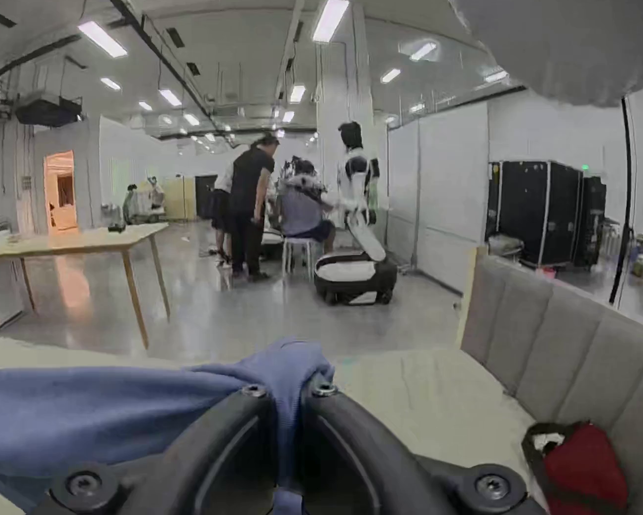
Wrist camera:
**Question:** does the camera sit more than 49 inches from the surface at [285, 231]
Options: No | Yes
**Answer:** Yes

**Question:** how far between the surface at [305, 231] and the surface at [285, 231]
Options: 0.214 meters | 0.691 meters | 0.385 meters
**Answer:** 0.214 meters

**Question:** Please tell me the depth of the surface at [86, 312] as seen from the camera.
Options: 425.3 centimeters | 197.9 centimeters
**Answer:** 197.9 centimeters

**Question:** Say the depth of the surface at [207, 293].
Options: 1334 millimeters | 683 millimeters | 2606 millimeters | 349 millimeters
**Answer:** 2606 millimeters

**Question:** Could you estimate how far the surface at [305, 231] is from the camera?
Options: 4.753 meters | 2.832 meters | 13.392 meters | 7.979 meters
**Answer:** 2.832 meters

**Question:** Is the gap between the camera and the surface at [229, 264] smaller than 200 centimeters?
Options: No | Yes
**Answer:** No

